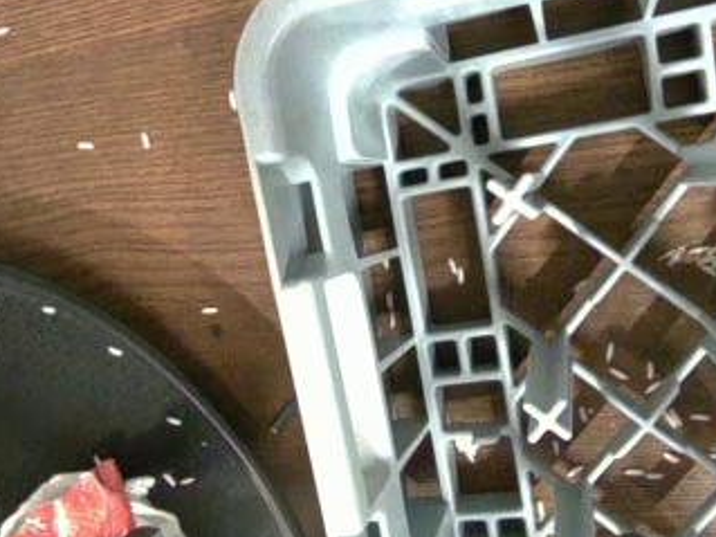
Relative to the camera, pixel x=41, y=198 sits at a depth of 31.2 centimetres.
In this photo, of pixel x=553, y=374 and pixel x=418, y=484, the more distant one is pixel x=418, y=484.
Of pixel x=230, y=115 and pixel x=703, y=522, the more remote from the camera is pixel x=230, y=115.
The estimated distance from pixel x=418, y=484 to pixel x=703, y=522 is 9.9 centimetres.
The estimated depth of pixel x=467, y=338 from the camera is 25.1 centimetres.
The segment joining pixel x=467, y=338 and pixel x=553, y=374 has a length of 6.0 centimetres.
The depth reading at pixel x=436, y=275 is 26.6 centimetres.
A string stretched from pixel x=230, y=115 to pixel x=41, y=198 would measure 9.4 centimetres.
